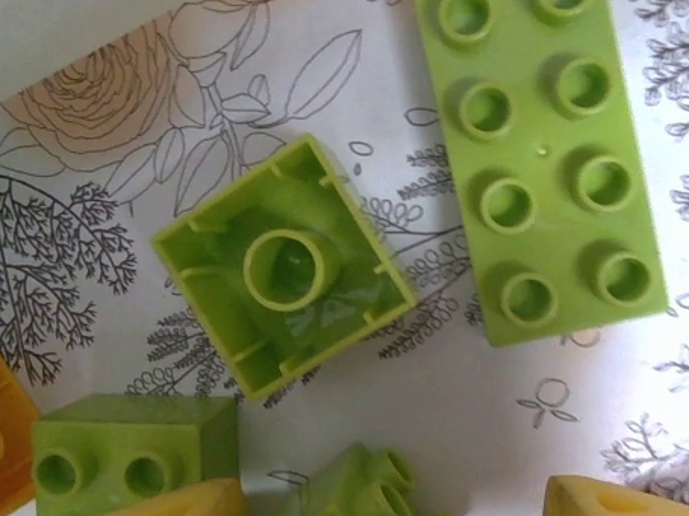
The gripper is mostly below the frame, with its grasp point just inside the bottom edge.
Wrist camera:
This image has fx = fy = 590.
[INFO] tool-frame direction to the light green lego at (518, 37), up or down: up
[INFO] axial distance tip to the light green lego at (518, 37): 3.8 centimeters
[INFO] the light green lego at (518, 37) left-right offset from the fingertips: right by 2.1 centimeters
